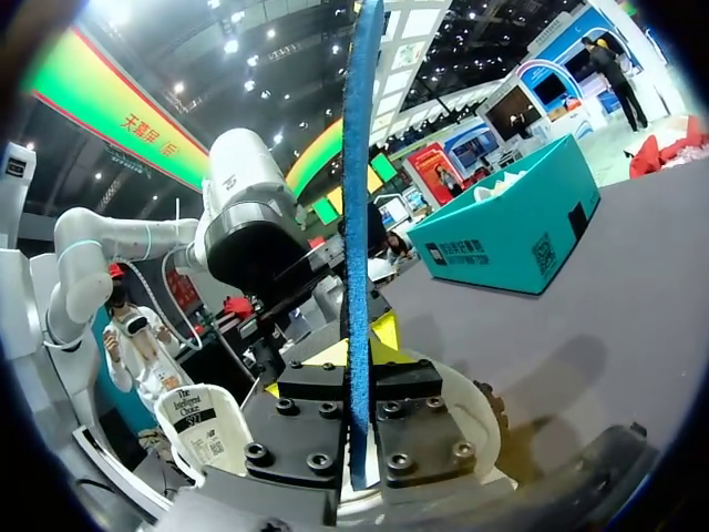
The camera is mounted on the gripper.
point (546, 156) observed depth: 24 centimeters
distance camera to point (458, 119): 753 centimeters
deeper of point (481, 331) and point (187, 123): point (187, 123)
